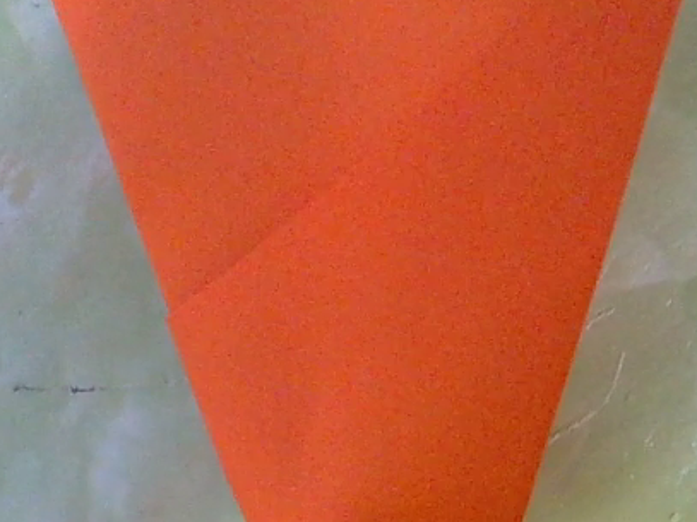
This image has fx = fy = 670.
From where this photo was taken, how far away is pixel (154, 303) (cm)?
Depth: 12.5 cm.
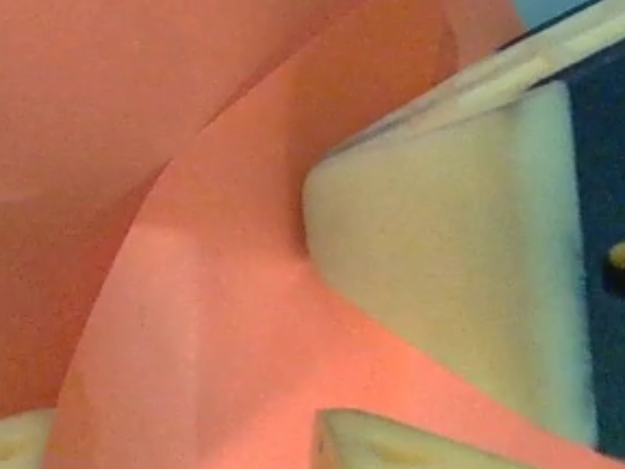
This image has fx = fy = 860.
From where this photo was taken, how far away is pixel (42, 176) (cm)?
Depth: 9.1 cm.
